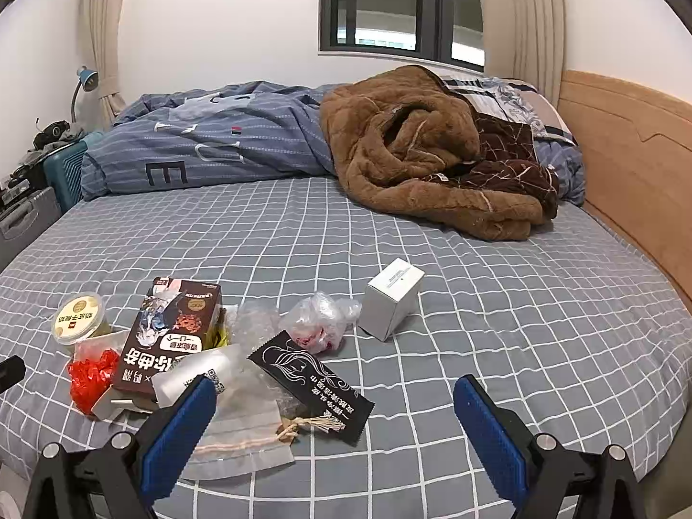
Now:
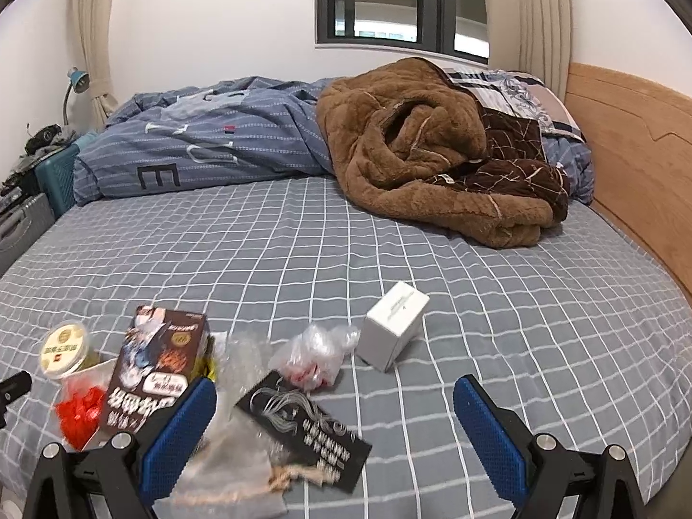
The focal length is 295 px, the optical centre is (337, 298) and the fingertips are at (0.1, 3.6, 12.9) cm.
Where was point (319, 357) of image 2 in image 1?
[325, 321]
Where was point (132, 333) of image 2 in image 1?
[149, 300]
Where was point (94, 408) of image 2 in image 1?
[108, 369]
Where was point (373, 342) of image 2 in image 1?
[374, 313]
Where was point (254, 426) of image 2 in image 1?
[265, 376]
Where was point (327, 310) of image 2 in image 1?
[331, 288]
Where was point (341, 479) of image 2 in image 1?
[346, 428]
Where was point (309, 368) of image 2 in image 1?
[316, 332]
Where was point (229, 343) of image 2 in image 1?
[239, 313]
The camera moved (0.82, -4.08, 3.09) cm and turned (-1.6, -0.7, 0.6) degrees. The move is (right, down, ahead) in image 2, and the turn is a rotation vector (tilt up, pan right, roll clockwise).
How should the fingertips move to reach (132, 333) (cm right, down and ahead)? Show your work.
Same point in image 1: (149, 300)
Lens distortion: too large to triangulate
Depth by eye ≈ 25.7 cm
Right of the camera ≈ -21.8 cm
Down from the camera ≈ 3.7 cm
Offset = (right, down, depth) − fingertips = (-21.8, 3.7, 25.7) − (0.1, 3.6, 12.9) = (-21.9, 0.1, 12.8) cm
Would closing now pinch that exact spot? no
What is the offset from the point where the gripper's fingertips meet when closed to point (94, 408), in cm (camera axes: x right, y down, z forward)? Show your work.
Same point in image 1: (108, 369)
Lens distortion: too large to triangulate
Depth by eye ≈ 20.4 cm
Right of the camera ≈ -24.3 cm
Down from the camera ≈ 11.0 cm
Offset = (right, down, depth) − fingertips = (-24.3, 11.0, 20.4) − (0.1, 3.6, 12.9) = (-24.4, 7.4, 7.5) cm
Would closing now pinch that exact spot? no
